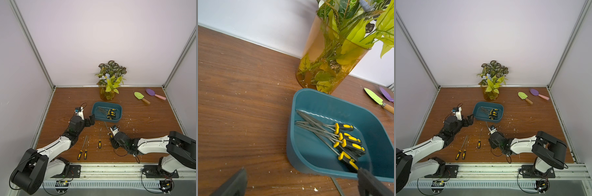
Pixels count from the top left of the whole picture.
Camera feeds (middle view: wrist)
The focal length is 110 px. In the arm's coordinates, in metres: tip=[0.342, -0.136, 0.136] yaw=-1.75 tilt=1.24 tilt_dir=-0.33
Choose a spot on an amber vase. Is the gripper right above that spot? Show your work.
Amber vase: at (328, 54)
Going straight down, the gripper lands at: (270, 192)
Gap right in the image ≈ 0.076 m
Gap up in the image ≈ 0.261 m
Image right, in the arm's axes = (cos(yaw), sin(yaw)) = (cos(-1.75), sin(-1.75)) = (-0.178, -0.984)
Image up, in the arm's axes = (-sin(yaw), cos(yaw)) = (0.984, -0.178)
Move = gap right · image right + gap up · image up = 0.076 · (-0.178, -0.984) + 0.261 · (0.984, -0.178) = (0.243, -0.121) m
Target = tip + move = (0.342, -0.136) + (0.243, -0.121) = (0.585, -0.257) m
Distance to move = √(0.243² + (-0.121)²) = 0.271 m
Lined up (within 0.02 m)? 0.271 ≥ 0.02, so no
